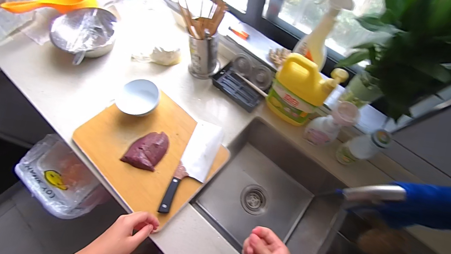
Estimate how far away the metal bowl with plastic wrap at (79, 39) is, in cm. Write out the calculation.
Opposite edges: (49, 36), (115, 36)
True size ≈ 24.1 cm
Size in pixels = 115 - 49 = 66 px
Focal length ≈ 190 px
Depth = focal length · true size / size in pixels = 190 · 24.1 / 66 = 69.4 cm
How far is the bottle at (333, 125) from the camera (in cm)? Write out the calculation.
Opposite edges: (307, 141), (355, 105)
True size ≈ 17.1 cm
Size in pixels = √((355 - 307)² + (141 - 105)²) = 60 px
Depth = focal length · true size / size in pixels = 190 · 17.1 / 60 = 54.2 cm
